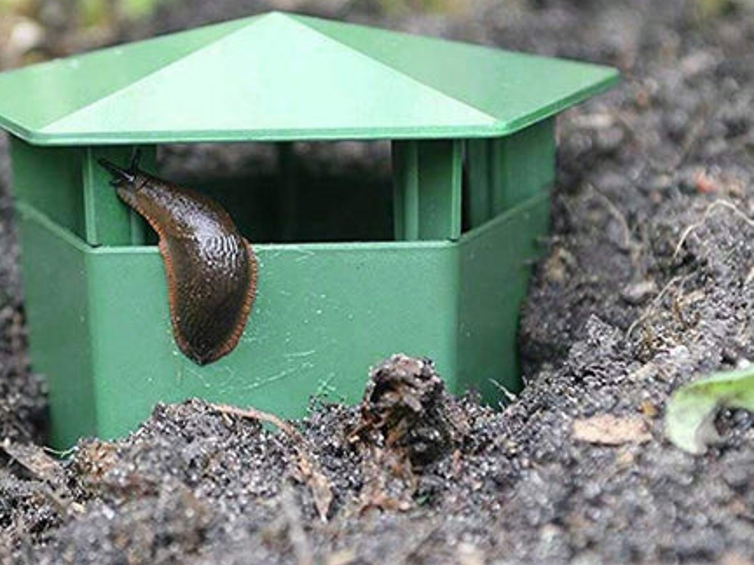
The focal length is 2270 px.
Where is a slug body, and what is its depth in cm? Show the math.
Pixel: (194, 262)
Endpoints: (135, 161), (233, 347)
Size in pixels = √((233 − 135)² + (347 − 161)²) = 210 px
Actual size ≈ 4.1 cm
Depth = focal length × actual size / size in pixels = 2270 × 4.1 / 210 = 44.3 cm
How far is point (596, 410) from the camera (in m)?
0.42
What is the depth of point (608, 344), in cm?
45.3
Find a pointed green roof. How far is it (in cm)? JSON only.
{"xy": [280, 88], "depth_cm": 44.3}
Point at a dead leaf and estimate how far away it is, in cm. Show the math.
Pixel: (611, 429)
Endpoints: (573, 429), (650, 431)
Size in pixels = √((650 − 573)² + (431 − 429)²) = 77 px
Actual size ≈ 1.4 cm
Depth = focal length × actual size / size in pixels = 2270 × 1.4 / 77 = 41.3 cm
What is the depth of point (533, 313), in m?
0.49
